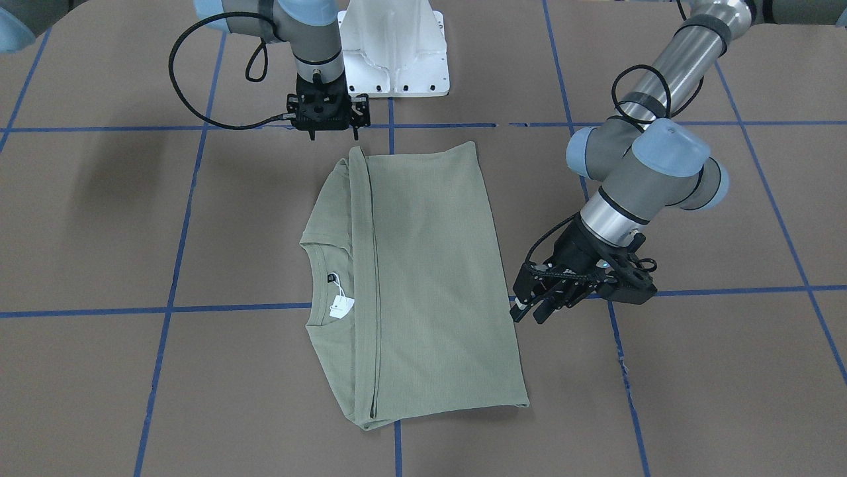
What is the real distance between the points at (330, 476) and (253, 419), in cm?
15.5
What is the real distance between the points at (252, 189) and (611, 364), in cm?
75.7
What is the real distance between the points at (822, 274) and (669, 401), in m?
0.431
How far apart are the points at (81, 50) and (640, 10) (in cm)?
137.3
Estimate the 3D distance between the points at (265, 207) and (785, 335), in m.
1.012
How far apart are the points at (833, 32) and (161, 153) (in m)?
1.674
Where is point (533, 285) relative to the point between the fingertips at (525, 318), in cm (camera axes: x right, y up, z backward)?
-0.6, 5.7, 7.5
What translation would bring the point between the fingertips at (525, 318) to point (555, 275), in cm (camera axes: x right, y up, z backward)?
2.4, 7.1, 7.6
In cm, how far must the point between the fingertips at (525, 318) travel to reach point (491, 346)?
11.9
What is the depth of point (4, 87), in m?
0.994
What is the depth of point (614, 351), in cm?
81.3
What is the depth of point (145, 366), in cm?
76.9
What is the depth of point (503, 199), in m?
0.935
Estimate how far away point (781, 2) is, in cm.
68.6
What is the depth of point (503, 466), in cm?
72.8
